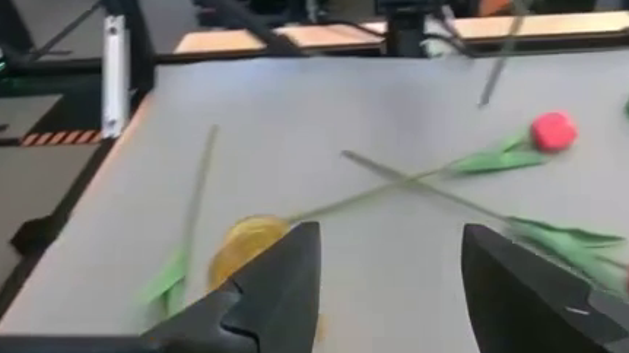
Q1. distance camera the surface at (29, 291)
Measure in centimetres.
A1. That's 41.6 cm.

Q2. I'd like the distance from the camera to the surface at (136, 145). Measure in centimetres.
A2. Its depth is about 56.6 cm.

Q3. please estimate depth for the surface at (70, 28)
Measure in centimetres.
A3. 309.4 cm or so.

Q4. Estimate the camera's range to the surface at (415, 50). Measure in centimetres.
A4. Around 62.6 cm.

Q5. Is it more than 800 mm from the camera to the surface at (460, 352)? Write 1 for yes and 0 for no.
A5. 0

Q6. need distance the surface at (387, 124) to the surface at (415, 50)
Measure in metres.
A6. It's about 0.146 m.

